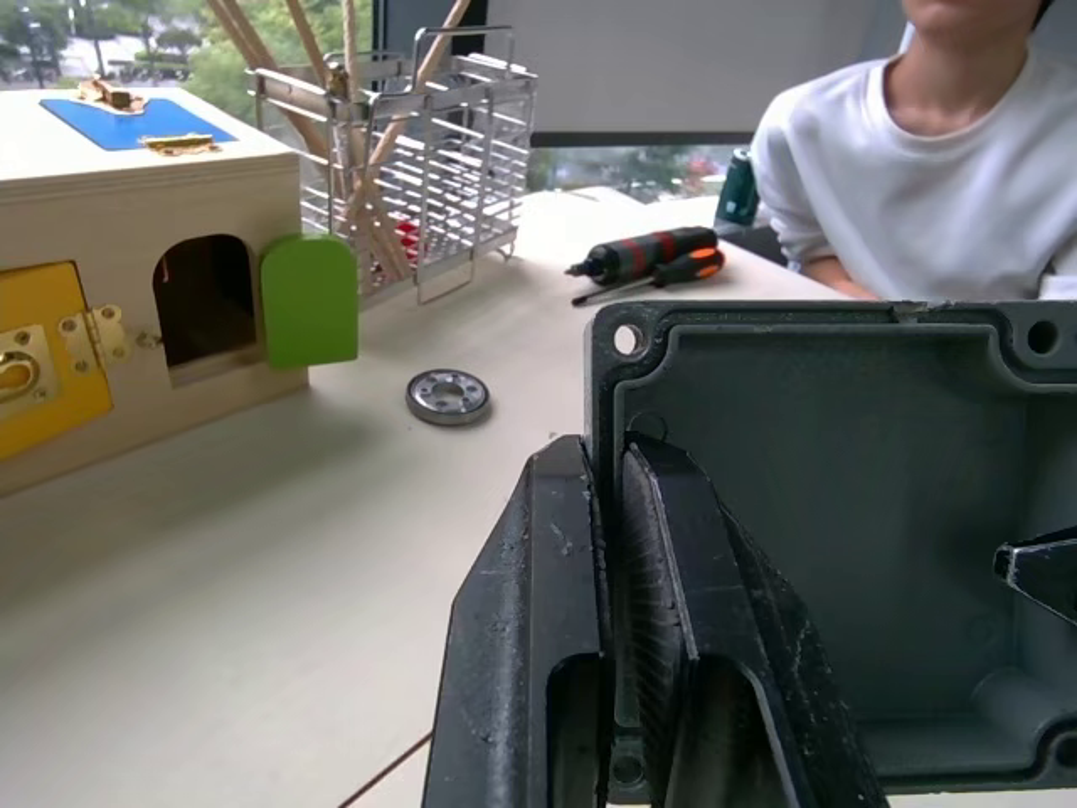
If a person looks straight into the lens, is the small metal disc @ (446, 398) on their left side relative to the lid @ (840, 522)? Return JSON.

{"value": "no"}

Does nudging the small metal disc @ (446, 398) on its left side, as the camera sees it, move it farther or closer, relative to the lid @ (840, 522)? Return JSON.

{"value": "closer"}

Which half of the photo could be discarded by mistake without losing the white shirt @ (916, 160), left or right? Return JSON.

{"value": "left"}

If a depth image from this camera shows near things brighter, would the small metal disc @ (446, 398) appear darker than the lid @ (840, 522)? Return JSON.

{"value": "yes"}

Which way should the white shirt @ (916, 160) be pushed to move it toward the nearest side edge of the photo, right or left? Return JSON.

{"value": "right"}

